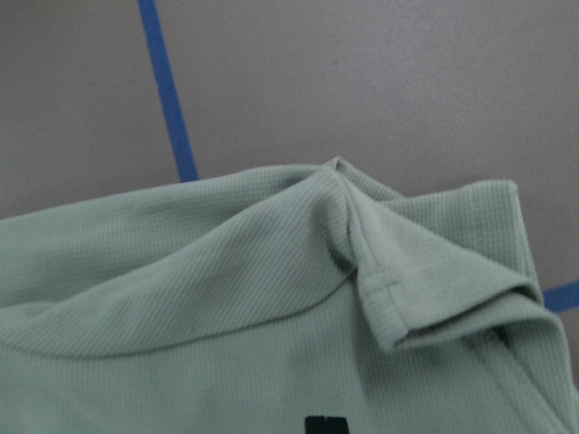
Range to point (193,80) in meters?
0.229 meters.
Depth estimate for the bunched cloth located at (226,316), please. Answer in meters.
That's 0.189 meters.
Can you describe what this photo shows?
A pale green ribbed fabric item lies loosely folded on a smooth grey surface marked with blue lines. One part of it is folded over, with a stitched hem visible on the right. A small black object pokes in at the bottom edge of the photo.
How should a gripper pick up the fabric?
Pinch a raised fold, such as the hemmed flap on the right, and lift slowly so the rest can hang freely.
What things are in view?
A pale green ribbed fabric item, a grey surface with blue lines, and a small black object at the bottom edge, possibly part of the gripper.
